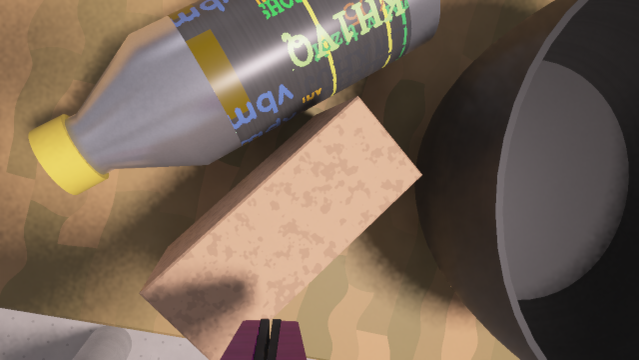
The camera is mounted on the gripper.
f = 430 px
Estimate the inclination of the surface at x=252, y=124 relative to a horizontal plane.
56 degrees.
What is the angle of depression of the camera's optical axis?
77 degrees.
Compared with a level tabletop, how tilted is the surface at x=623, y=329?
77 degrees.
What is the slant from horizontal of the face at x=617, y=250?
69 degrees.
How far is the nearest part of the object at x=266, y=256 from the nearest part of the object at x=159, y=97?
0.4 centimetres.
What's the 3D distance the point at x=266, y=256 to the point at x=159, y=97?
6.7 centimetres.
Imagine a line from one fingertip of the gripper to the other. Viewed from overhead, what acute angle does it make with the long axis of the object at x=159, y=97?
31 degrees.
